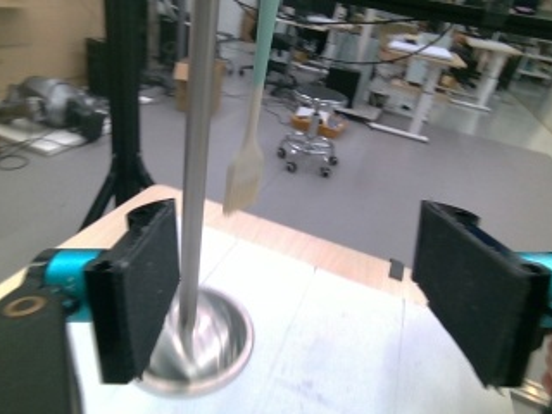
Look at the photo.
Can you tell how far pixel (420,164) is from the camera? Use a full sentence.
In camera coordinates, pixel (420,164) has a depth of 269.9 cm.
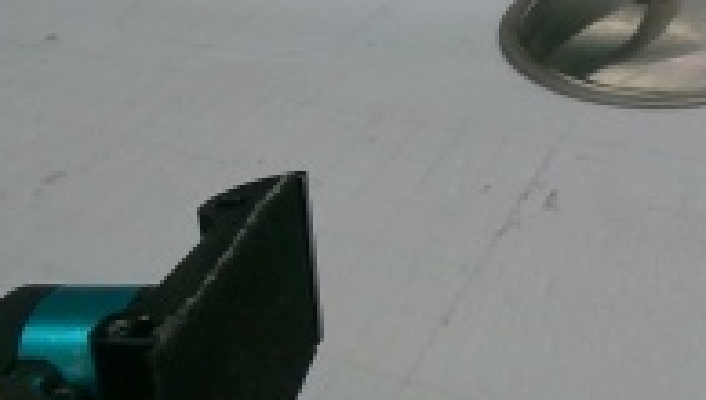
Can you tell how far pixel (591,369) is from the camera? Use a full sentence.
In camera coordinates, pixel (591,369) has a depth of 21.2 cm.
